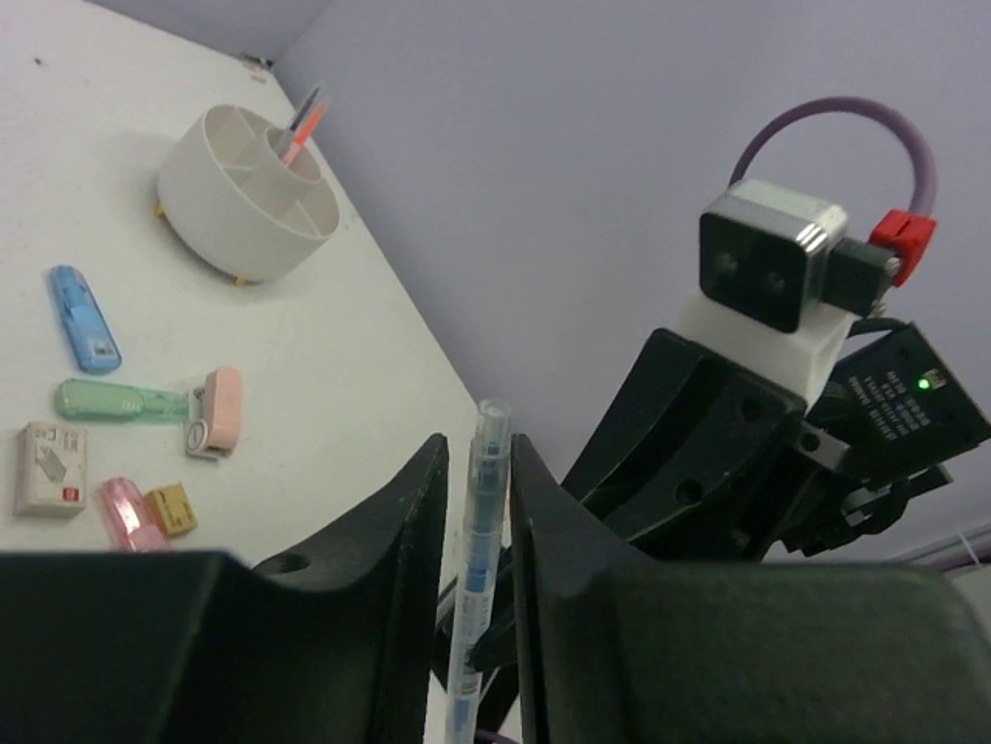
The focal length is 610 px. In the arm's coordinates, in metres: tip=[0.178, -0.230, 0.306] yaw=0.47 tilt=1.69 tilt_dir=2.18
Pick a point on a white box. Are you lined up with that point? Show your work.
White box: at (53, 448)
Spot straight below the gripper: left of the image
Offset right in the image ≈ -0.056 m (as if seen from straight overhead; perspective puts the point's pixel right of the landing spot)
Offset up in the image ≈ 0.152 m
Image right, in the arm's axes = (cos(yaw), sin(yaw)) = (cos(0.47), sin(0.47)) = (0.892, 0.453)
Image up, in the arm's axes = (-sin(yaw), cos(yaw)) = (-0.453, 0.892)
Move = offset right · image right + offset up · image up = -0.056 · (0.892, 0.453) + 0.152 · (-0.453, 0.892) = (-0.119, 0.110) m
New position = tip + move = (0.178, -0.230) + (-0.119, 0.110) = (0.059, -0.120) m
Distance to move = √((-0.119)² + 0.110²) = 0.162 m
Lined up (within 0.02 m)? 0.162 ≥ 0.02, so no
